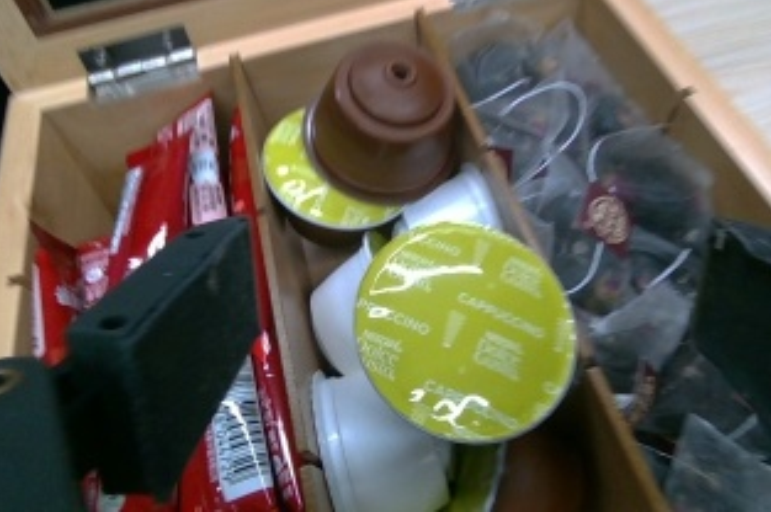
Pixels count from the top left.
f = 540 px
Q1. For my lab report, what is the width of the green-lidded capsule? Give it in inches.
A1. 2.1 in

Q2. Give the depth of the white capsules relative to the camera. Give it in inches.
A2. 5.4 in

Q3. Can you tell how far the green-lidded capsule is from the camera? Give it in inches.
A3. 4.8 in

